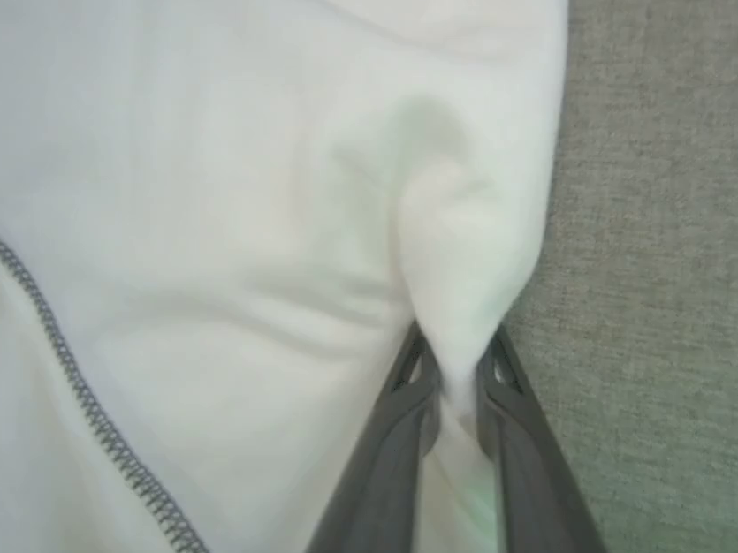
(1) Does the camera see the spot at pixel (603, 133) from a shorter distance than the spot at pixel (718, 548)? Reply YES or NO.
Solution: NO
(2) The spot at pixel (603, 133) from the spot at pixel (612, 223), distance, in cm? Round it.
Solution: 2
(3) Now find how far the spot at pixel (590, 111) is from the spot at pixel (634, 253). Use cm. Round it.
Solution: 3
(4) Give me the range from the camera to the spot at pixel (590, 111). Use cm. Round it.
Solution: 9
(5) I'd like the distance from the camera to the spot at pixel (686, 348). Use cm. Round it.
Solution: 8
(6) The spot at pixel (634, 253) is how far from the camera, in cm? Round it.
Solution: 8
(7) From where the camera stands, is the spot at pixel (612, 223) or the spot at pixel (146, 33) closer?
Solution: spot at pixel (612, 223)
